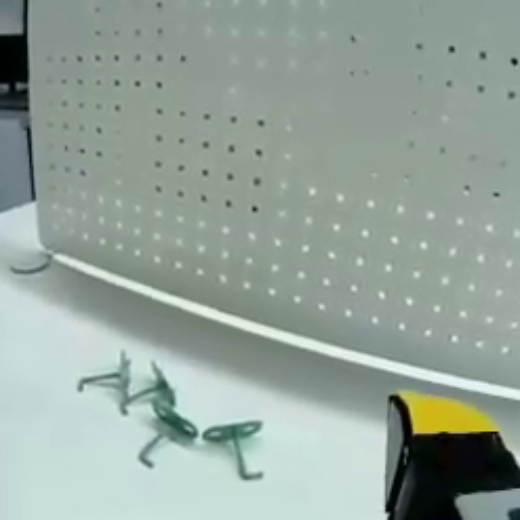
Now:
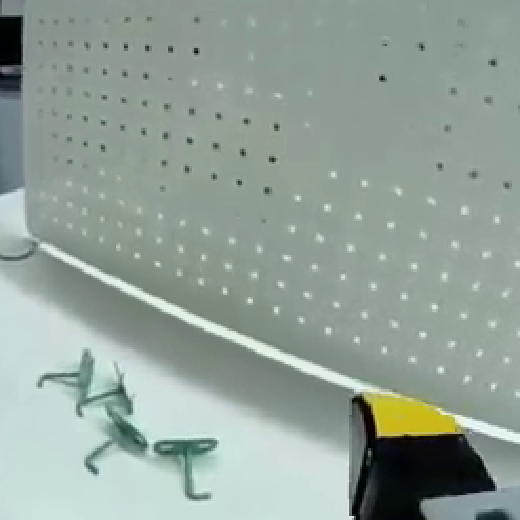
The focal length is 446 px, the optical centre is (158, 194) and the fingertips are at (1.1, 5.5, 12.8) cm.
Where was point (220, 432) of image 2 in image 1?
[264, 415]
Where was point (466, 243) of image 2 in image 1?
[468, 220]
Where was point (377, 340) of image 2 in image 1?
[394, 317]
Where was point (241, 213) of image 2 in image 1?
[256, 211]
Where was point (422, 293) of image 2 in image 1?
[432, 270]
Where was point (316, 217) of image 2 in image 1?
[329, 208]
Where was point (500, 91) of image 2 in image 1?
[485, 81]
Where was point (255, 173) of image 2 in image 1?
[265, 172]
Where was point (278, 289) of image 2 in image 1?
[299, 279]
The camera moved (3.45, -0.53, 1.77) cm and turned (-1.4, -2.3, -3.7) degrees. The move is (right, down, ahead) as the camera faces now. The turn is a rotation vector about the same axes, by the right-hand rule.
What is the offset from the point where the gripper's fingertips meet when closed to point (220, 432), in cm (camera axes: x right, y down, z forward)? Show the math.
Same point in image 1: (264, 415)
Lens distortion: too large to triangulate
Depth by eye ~ 29.3 cm
Right of the camera ~ 4.6 cm
Down from the camera ~ 17.5 cm
From the fingertips = (right, down, depth) - fingertips = (4.6, 17.5, 29.3) - (1.1, 5.5, 12.8) = (3.5, 12.0, 16.5) cm
Between the fingers? no
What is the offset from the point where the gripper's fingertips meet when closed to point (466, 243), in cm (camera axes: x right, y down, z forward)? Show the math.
Same point in image 1: (468, 220)
Lens distortion: too large to triangulate
Depth by eye ~ 25.5 cm
Right of the camera ~ 21.4 cm
Down from the camera ~ 3.4 cm
From the fingertips = (right, down, depth) - fingertips = (21.4, 3.4, 25.5) - (1.1, 5.5, 12.8) = (20.3, -2.1, 12.7) cm
Between the fingers? no
